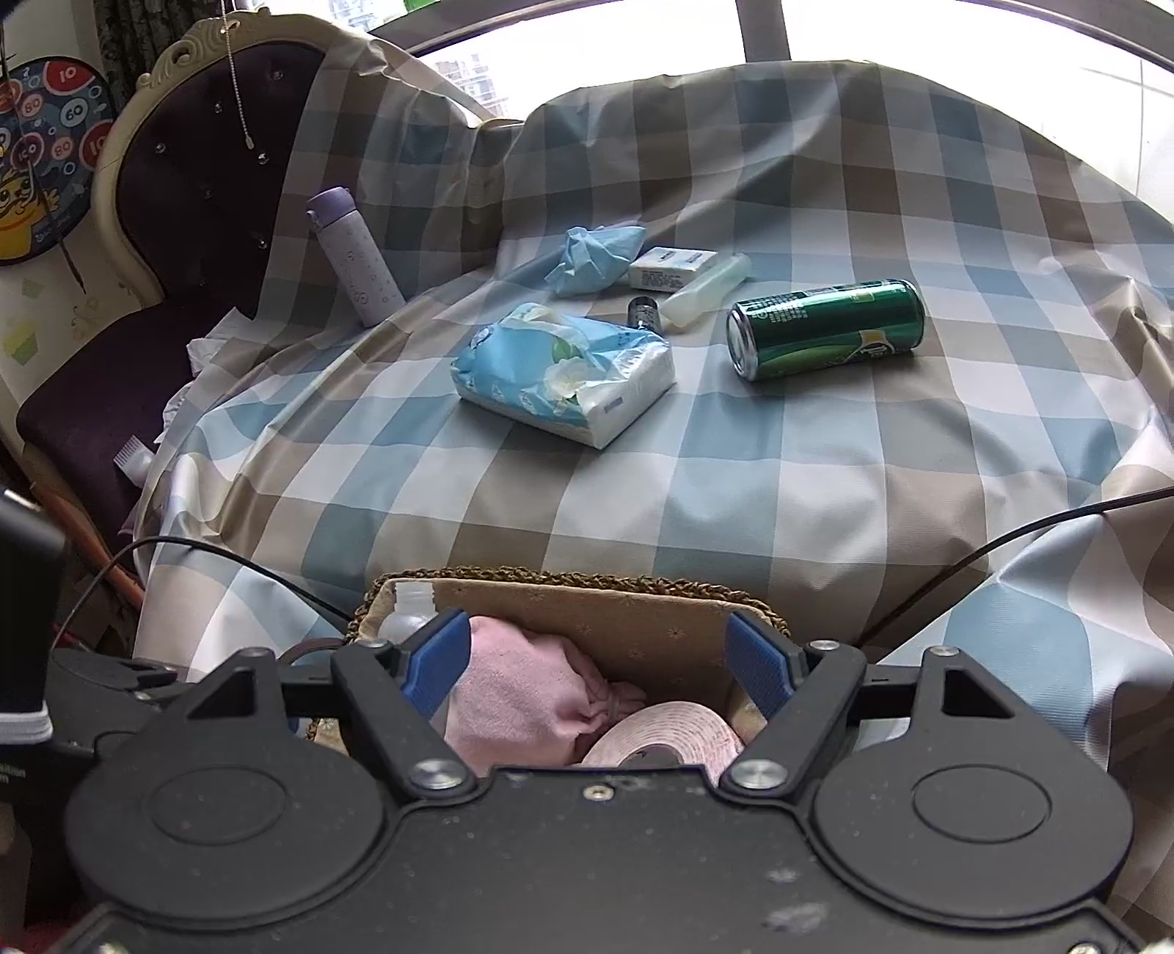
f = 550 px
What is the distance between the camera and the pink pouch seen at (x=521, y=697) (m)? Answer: 0.254 metres.
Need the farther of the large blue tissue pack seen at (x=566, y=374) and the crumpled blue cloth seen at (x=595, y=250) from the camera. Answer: The crumpled blue cloth.
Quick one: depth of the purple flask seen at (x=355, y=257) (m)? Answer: 0.580 metres.
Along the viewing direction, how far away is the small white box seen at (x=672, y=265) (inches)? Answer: 18.7 inches.
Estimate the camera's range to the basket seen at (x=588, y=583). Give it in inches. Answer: 10.7 inches.
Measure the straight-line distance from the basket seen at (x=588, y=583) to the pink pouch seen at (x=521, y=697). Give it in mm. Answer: 67 millimetres.
